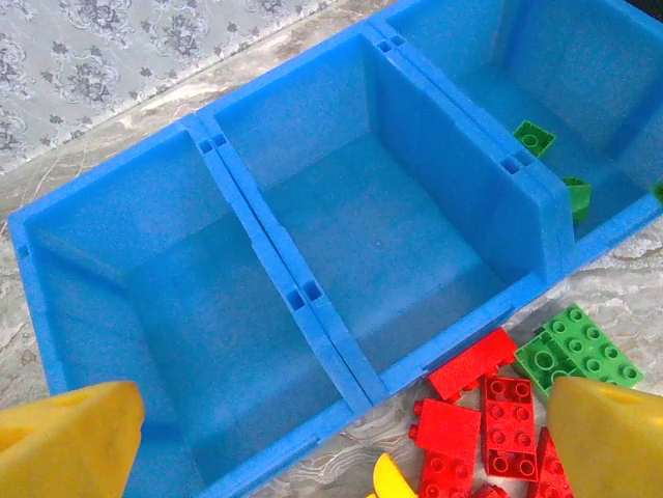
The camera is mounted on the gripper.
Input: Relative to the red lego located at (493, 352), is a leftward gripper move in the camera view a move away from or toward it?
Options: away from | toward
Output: away from
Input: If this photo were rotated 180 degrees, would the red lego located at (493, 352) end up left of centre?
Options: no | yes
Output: yes
